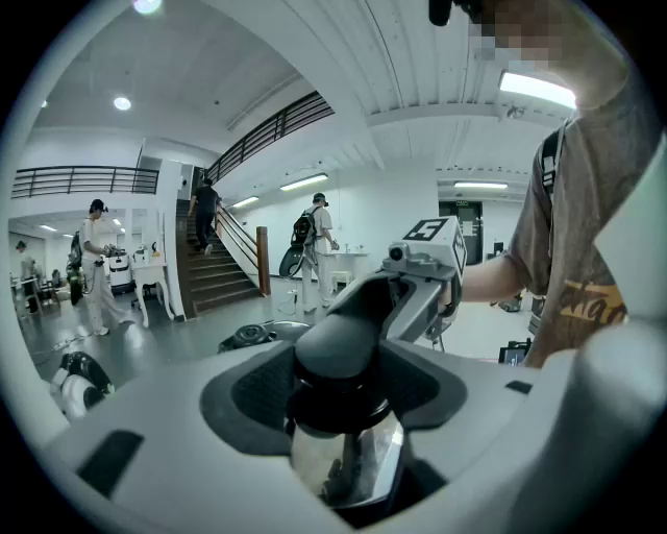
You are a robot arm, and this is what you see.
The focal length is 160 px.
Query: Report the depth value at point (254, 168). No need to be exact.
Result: 9 feet
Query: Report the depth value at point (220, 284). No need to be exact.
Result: 8 feet
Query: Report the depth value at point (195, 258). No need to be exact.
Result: 8 feet
